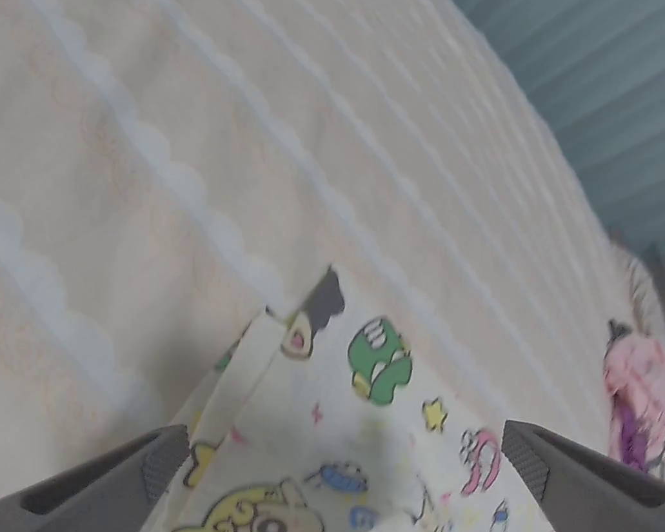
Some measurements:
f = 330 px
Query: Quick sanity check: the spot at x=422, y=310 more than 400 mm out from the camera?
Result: No.
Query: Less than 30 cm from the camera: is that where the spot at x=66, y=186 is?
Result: Yes.
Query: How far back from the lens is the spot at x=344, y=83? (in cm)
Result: 26.7 cm.
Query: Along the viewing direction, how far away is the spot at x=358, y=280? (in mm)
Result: 200 mm.
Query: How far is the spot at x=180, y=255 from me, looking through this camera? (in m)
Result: 0.141 m.
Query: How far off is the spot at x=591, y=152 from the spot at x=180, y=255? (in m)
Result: 1.558 m.
